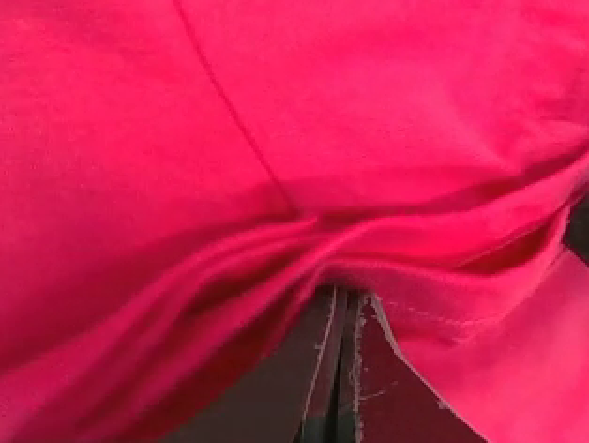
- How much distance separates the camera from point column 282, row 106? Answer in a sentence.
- Measured from the camera, point column 282, row 106 is 0.15m away.
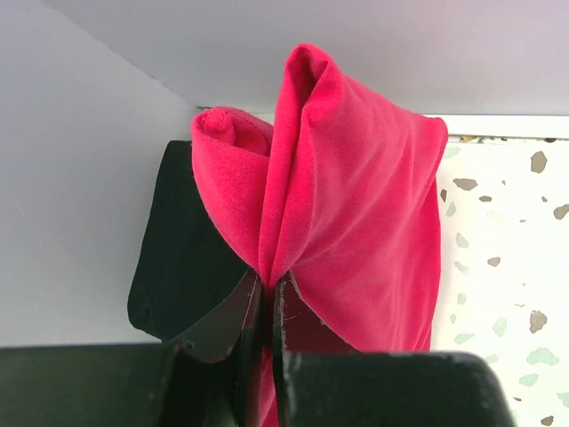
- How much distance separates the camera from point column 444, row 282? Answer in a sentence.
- Measured from the camera, point column 444, row 282 is 0.32m away.
